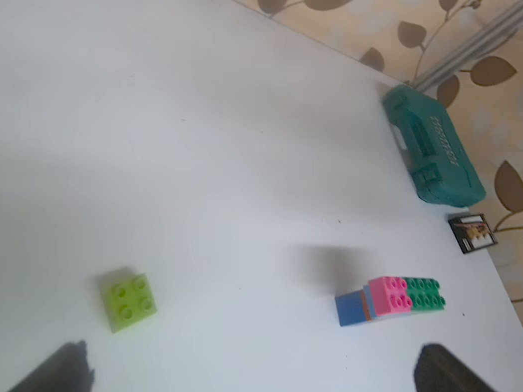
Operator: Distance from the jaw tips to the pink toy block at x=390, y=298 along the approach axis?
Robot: roughly 6.8 inches
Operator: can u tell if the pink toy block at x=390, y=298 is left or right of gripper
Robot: right
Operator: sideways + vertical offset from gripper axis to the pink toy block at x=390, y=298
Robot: right: 5.1 inches, down: 6.3 inches
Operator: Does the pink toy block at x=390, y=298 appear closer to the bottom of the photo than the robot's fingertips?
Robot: no
